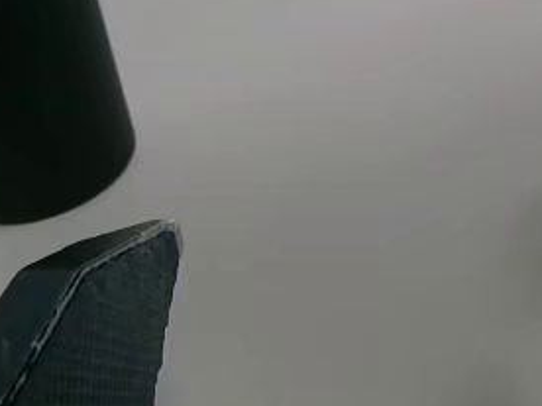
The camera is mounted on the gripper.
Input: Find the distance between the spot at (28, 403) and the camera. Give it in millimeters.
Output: 67 mm
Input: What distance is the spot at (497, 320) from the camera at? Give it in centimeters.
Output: 17.7 cm
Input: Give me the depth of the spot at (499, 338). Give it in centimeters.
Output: 17.3 cm
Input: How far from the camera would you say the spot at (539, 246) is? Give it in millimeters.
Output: 193 mm
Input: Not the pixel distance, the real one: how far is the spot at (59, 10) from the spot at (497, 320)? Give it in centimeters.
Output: 14.3 cm
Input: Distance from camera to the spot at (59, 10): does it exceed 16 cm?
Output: yes
